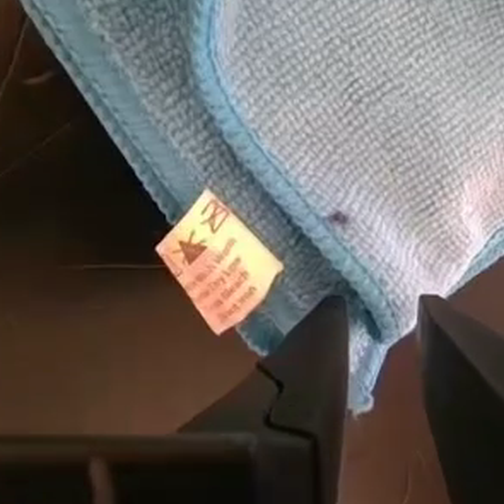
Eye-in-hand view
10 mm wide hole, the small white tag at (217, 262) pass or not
no
